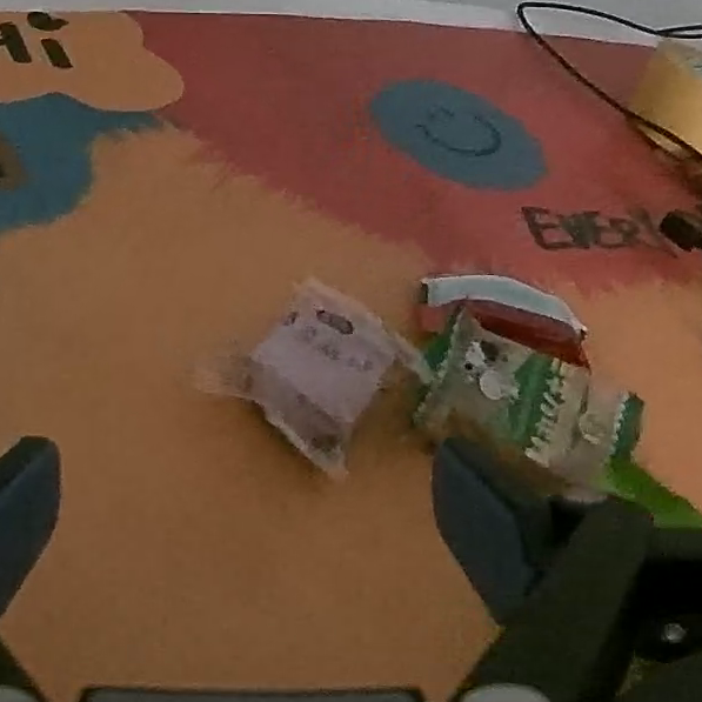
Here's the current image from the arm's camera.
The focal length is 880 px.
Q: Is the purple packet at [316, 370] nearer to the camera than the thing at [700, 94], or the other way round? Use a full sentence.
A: Of the thing at [700, 94] and the purple packet at [316, 370], the shallower in depth is the purple packet.
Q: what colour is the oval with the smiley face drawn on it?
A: greyish blue
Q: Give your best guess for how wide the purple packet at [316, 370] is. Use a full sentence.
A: The true width of the purple packet at [316, 370] is 0.037 metres.
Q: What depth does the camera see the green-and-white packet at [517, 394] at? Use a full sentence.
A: From the lens, the green-and-white packet at [517, 394] is about 0.271 metres away.
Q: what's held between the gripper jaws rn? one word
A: Nothing
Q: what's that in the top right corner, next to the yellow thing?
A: It's a thin black cable looping over the table.
